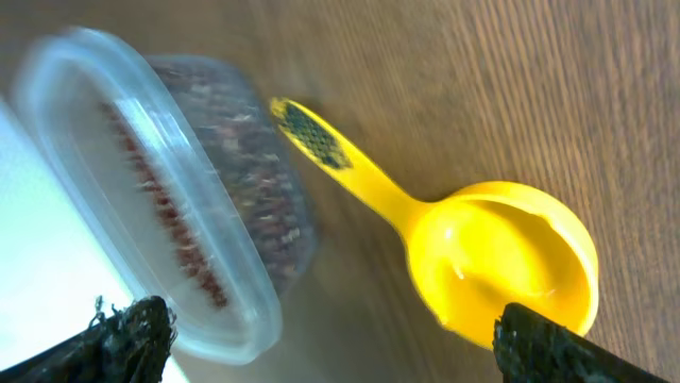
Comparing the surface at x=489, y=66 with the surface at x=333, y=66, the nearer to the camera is the surface at x=489, y=66.
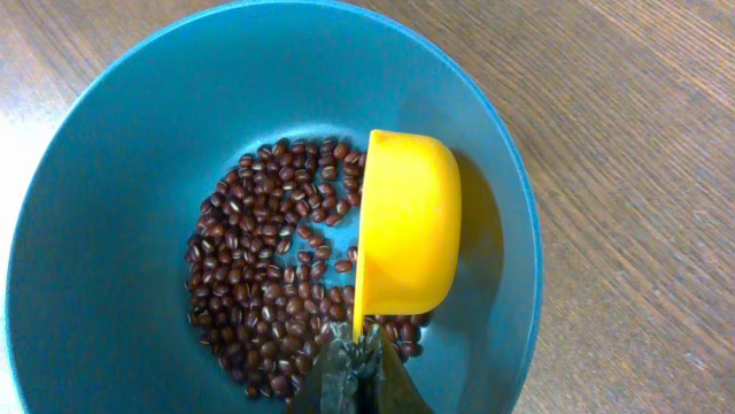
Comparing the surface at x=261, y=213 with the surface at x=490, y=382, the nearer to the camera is the surface at x=490, y=382.
